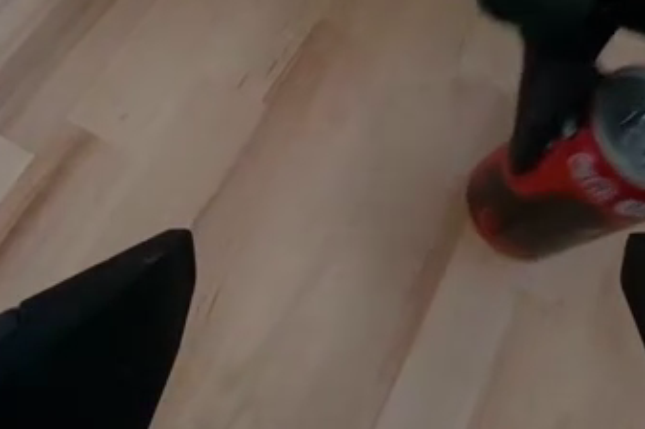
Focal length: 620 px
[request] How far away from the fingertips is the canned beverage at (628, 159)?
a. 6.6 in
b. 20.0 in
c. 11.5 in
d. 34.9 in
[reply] a
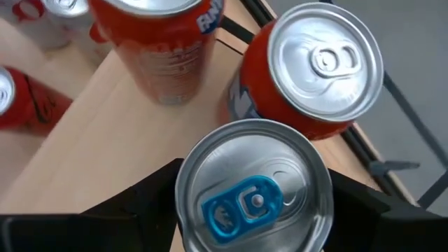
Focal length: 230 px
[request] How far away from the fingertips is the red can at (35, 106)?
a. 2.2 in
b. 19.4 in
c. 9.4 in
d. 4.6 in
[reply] c
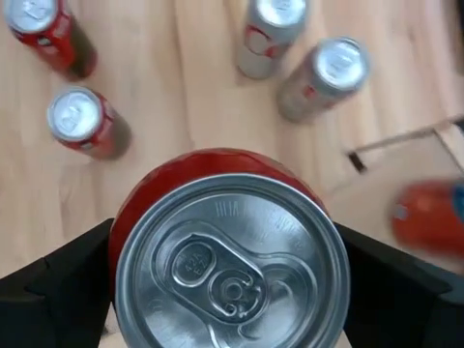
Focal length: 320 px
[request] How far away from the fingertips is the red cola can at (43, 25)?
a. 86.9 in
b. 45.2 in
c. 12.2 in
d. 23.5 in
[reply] c
